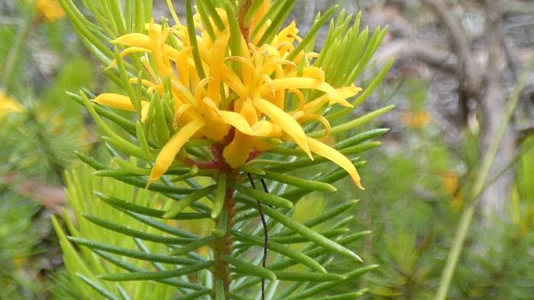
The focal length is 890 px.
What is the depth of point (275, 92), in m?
0.12
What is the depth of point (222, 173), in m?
0.13
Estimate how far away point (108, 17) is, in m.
0.12
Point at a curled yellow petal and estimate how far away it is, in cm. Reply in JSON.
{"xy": [173, 149], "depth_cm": 11.2}
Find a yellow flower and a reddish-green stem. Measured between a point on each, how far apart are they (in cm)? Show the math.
Yellow flower: pixel (232, 92), depth ~ 12.2 cm
Reddish-green stem: pixel (224, 250), depth ~ 13.2 cm
Gap across the image ~ 2.4 cm
Depth gap = 13.2 - 12.2 = 1.0 cm
Straight-line distance = sqrt(gap across the image**2 + depth gap**2) = sqrt(2.4**2 + 1.0**2) = 2.6 cm
